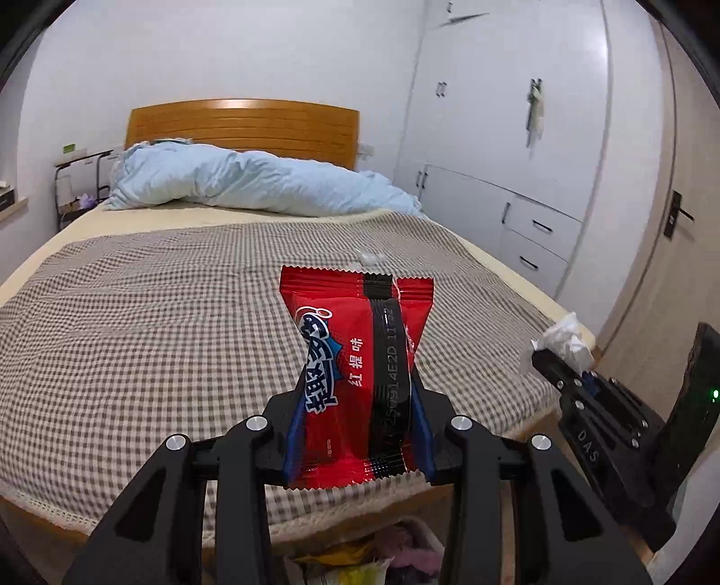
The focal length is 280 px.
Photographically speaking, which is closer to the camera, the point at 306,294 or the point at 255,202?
the point at 306,294

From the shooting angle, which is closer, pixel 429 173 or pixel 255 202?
pixel 255 202

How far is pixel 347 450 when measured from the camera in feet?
0.32

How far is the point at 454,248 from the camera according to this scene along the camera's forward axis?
0.91m

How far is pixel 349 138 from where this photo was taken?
189.0 cm

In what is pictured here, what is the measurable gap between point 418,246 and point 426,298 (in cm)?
78.5

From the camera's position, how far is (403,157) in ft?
7.02

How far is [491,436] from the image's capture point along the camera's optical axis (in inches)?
2.67

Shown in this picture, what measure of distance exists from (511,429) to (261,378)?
0.36 m

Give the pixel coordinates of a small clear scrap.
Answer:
(370, 258)

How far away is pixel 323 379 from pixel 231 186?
1.06m

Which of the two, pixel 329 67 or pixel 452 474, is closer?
pixel 452 474

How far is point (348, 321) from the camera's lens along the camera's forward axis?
0.339 ft

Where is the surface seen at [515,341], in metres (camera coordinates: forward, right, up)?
(0.495, 0.324, -0.080)

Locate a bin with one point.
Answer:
(360, 558)

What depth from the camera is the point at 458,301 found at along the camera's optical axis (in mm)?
600

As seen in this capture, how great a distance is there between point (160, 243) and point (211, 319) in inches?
16.84

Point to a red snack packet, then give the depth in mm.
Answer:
(356, 360), 98 mm

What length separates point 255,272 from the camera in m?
0.56

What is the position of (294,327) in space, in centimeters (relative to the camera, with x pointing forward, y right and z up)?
(42.1, -9.5, -3.9)
